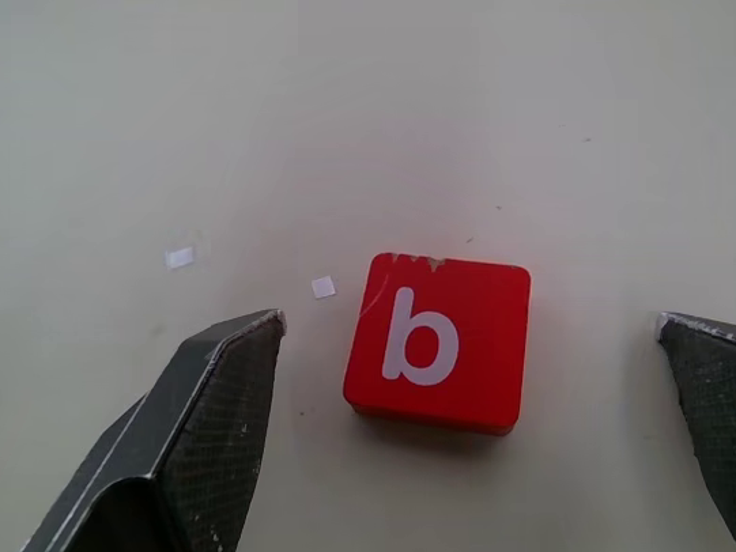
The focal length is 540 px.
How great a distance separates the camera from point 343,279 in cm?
11.3

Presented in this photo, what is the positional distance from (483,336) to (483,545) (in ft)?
0.116

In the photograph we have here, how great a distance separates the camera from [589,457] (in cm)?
9.3

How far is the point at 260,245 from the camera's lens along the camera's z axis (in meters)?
0.120

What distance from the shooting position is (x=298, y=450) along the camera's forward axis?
9.7 centimetres

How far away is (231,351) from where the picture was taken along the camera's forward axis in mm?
78

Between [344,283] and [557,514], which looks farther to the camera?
[344,283]

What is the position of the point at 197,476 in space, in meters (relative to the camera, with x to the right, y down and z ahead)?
(-0.020, 0.024, 0.064)

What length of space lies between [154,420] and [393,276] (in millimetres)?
51

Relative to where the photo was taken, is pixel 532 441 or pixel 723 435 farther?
pixel 532 441

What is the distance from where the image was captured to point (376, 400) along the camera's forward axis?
0.295 feet

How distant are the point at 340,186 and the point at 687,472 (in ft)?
0.293

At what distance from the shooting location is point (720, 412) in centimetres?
7.6

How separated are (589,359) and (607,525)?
3.0 centimetres

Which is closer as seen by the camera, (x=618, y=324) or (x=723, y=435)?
(x=723, y=435)

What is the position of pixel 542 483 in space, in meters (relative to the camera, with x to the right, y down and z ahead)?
(0.030, 0.036, 0.092)

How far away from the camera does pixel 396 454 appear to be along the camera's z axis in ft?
0.315

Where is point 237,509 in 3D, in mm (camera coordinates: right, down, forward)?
(-18, 32, 74)

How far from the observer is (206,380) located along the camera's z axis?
70 mm
